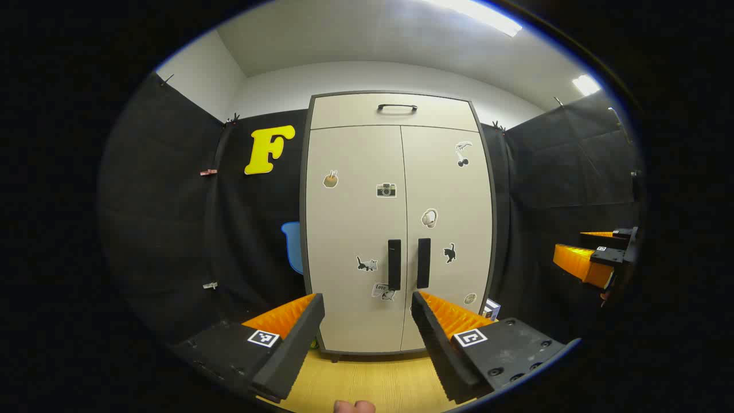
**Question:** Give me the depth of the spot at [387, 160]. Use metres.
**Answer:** 0.450 m

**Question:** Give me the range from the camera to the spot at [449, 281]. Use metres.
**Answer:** 0.428 m

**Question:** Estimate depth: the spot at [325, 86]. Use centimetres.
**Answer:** 96.0 cm

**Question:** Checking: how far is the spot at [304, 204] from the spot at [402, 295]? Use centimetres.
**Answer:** 37.0 cm

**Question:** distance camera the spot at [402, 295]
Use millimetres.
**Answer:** 432 mm

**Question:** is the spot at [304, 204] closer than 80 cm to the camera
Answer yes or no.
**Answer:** yes

